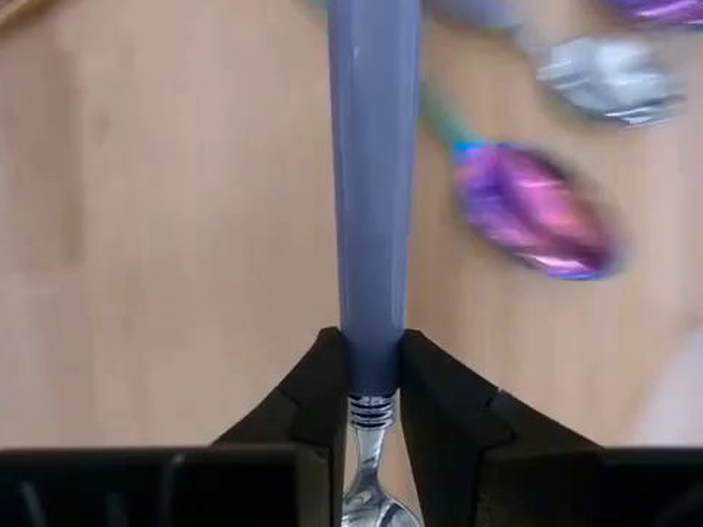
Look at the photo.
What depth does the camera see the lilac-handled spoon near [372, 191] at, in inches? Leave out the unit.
3.4
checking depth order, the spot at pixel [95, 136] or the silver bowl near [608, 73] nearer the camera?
spot at pixel [95, 136]
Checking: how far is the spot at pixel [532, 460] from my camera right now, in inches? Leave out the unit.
2.0
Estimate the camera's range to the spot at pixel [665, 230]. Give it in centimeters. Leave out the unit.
23.4
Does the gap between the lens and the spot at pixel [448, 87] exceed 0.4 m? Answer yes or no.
no
